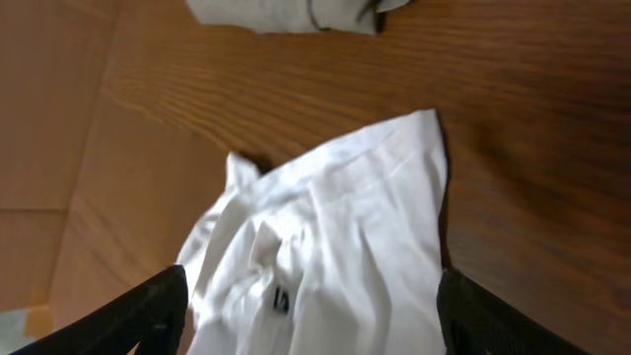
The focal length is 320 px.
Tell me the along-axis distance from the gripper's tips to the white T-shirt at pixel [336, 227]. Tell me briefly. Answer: 120 mm from the fingertips.
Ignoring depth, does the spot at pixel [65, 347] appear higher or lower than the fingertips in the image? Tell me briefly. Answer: The spot at pixel [65, 347] is lower in the image.
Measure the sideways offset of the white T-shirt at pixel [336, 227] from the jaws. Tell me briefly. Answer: It's 16 mm to the right.
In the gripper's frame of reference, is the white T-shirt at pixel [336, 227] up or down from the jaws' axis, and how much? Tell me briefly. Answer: Shift 56 mm down.
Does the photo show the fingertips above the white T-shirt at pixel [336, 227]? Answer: No.
